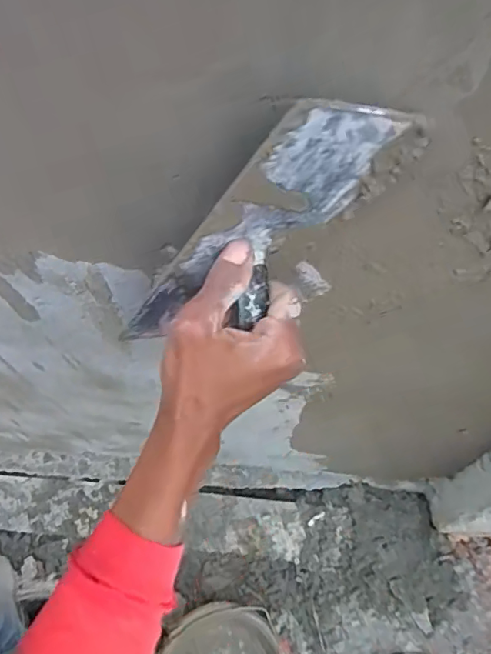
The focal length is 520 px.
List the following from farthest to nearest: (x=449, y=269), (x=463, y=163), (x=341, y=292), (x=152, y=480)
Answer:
1. (x=341, y=292)
2. (x=449, y=269)
3. (x=152, y=480)
4. (x=463, y=163)

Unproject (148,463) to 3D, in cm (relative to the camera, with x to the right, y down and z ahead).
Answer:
(-6.6, 9.0, 35.2)

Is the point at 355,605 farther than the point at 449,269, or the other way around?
the point at 355,605

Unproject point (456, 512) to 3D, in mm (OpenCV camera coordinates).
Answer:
(374, 328, 999)

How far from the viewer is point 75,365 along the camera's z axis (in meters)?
0.657

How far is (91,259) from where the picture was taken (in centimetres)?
42.9

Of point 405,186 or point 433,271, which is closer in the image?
point 405,186

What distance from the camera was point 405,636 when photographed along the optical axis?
46.15 inches

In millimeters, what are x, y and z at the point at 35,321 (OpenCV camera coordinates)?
(-229, -8, 548)

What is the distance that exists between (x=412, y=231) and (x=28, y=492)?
1234 mm

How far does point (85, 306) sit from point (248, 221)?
0.248 metres

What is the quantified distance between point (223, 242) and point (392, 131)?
125 millimetres

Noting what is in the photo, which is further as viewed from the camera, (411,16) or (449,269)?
(449,269)

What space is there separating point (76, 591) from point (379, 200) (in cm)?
31.7

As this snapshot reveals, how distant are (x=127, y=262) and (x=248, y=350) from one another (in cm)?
15.5

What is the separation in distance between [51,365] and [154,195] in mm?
371

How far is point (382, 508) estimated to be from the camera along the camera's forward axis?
124.8cm

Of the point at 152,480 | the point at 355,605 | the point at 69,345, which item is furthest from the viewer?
the point at 355,605

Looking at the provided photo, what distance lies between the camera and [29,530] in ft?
4.275

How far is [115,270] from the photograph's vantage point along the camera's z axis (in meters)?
0.450

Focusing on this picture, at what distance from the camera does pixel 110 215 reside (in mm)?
387

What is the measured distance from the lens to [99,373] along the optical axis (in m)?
0.675

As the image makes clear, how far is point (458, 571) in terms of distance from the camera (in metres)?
1.203
